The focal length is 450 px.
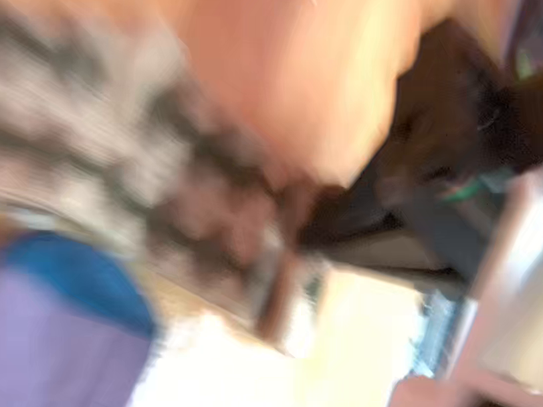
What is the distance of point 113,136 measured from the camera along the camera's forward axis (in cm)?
20.0

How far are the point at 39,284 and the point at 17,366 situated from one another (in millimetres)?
31

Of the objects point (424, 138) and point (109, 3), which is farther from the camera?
point (109, 3)

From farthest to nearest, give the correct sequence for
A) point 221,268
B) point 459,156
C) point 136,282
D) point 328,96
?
point 328,96
point 221,268
point 136,282
point 459,156

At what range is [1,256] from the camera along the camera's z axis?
0.162m

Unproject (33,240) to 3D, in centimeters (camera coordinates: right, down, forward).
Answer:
(-9.9, 1.4, 17.0)

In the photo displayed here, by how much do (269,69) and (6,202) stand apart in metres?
0.156

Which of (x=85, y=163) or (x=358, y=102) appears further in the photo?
(x=358, y=102)

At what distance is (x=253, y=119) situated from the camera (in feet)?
0.814

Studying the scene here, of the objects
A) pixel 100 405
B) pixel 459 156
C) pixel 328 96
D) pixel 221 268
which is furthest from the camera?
pixel 328 96

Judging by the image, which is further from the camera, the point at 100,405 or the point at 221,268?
the point at 221,268

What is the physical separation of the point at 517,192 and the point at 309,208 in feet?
0.347

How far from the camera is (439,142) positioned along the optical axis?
152 millimetres

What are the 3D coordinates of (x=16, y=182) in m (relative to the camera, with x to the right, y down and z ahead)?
(-0.108, -0.009, 0.171)

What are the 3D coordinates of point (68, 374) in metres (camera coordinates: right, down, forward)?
(-0.081, 0.065, 0.167)

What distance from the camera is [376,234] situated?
0.194 metres

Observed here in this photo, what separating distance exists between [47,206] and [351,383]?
190 mm

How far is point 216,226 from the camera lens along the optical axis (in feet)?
0.744

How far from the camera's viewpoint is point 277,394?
0.242 metres

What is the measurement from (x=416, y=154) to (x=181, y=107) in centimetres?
11.3

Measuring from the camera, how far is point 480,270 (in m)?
0.180

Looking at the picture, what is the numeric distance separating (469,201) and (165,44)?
146mm

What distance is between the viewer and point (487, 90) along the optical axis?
0.172m
